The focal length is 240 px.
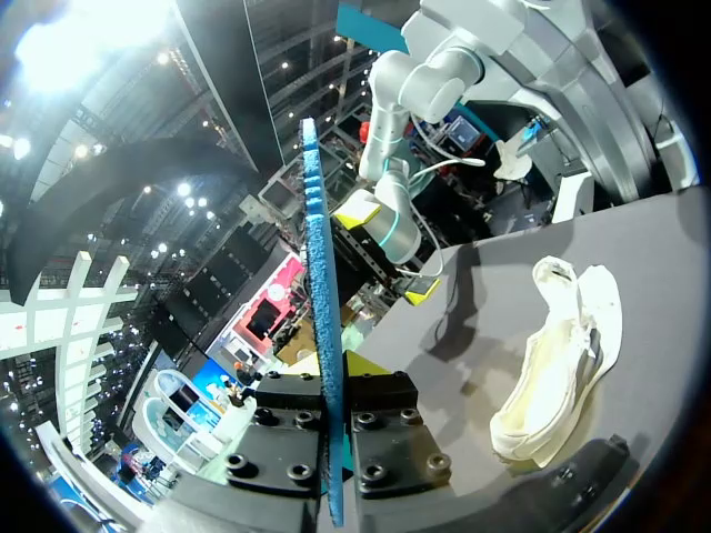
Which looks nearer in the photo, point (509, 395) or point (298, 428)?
point (298, 428)

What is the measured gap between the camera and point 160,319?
5363mm

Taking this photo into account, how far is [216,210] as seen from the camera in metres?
5.711

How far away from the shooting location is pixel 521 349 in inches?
12.01

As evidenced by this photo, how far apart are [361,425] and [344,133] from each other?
2903 millimetres

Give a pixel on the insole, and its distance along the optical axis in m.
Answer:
(319, 243), 0.078 m

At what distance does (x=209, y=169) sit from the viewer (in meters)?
4.574

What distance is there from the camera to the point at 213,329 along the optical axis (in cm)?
568.5

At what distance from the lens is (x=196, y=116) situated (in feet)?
10.912

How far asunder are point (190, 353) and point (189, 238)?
3343mm

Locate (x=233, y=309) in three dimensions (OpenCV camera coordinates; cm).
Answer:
(-312.5, 119.1, 586.2)

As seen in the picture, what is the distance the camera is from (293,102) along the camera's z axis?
15.974 feet

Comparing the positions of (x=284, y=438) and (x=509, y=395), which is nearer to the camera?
(x=284, y=438)

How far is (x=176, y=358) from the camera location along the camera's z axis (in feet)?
17.160

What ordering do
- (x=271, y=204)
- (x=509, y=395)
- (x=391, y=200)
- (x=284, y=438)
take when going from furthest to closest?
1. (x=271, y=204)
2. (x=391, y=200)
3. (x=509, y=395)
4. (x=284, y=438)

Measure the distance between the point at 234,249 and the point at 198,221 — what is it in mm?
1346

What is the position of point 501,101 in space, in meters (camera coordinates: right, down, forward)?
(0.441, -0.471, 0.439)

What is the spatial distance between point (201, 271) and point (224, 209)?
1898 mm

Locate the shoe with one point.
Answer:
[562, 355]
